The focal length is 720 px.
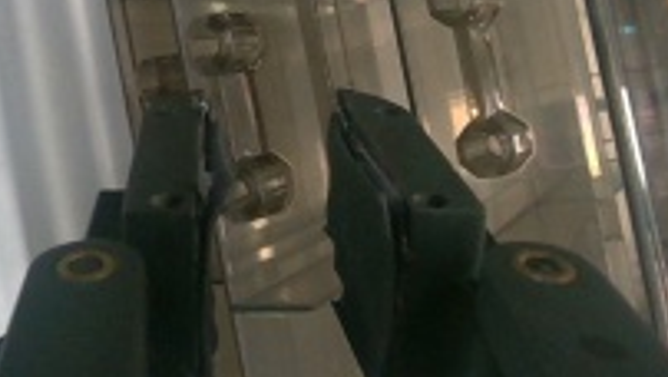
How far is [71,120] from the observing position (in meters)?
0.16

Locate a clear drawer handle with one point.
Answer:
[249,114]

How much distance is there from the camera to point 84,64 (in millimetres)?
161

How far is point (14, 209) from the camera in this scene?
14.2 cm

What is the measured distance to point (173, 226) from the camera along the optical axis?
0.07 m
